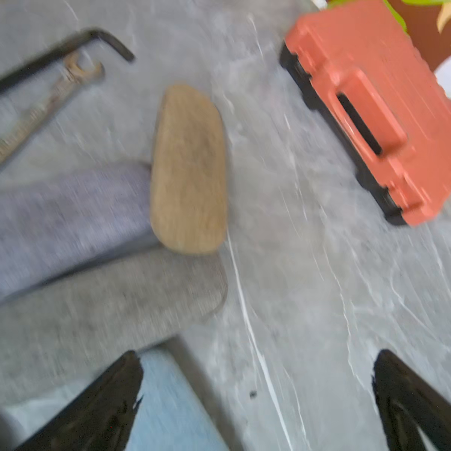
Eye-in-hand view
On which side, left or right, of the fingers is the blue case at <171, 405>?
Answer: Left.
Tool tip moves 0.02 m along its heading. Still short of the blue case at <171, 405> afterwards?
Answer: Yes.
